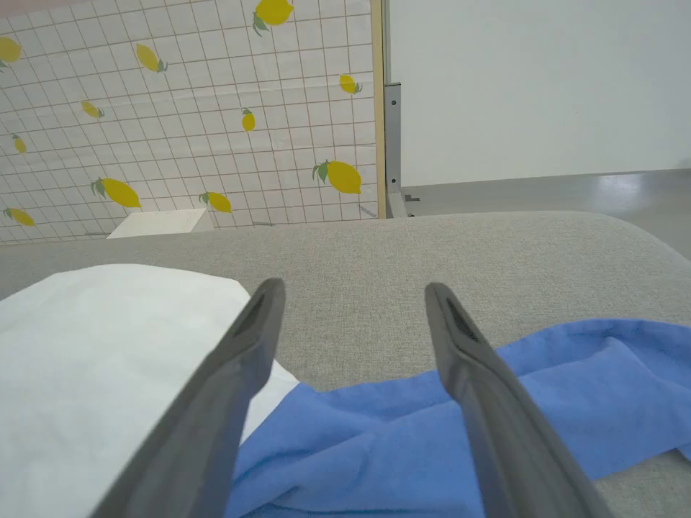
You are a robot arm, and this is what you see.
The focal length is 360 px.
distance from the spot at pixel x=152, y=179 to the white wall located at x=564, y=80 ... 106.8 cm
distance from the lemon-patterned tiled panel located at x=133, y=108 to the spot at pixel x=682, y=415 ... 99.3 cm
distance from the spot at pixel x=595, y=66 to the spot at pixel x=478, y=202 ... 43.8 cm
distance from the spot at pixel x=682, y=234 to the spot at pixel x=357, y=214 ... 83.2 cm
depth offset the spot at pixel x=478, y=202 relative to the spot at pixel x=152, y=179 ... 20.7 cm
distance from camera to the white wall located at x=564, y=80 ... 87.1 cm
